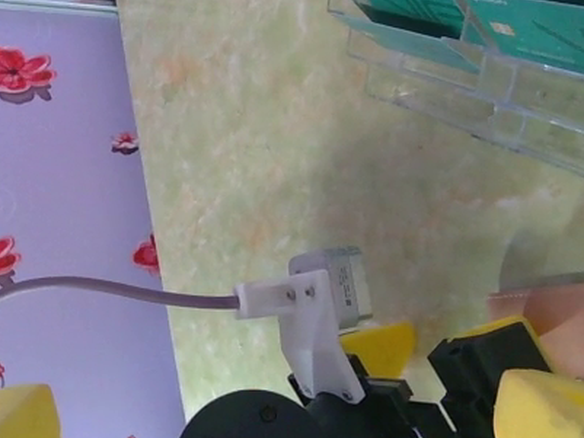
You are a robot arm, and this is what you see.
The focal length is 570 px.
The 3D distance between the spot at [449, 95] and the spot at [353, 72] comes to 0.091 metres.
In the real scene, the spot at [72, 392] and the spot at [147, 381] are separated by 0.105 metres, point to point.
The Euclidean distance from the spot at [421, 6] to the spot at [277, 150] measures 0.256 metres.
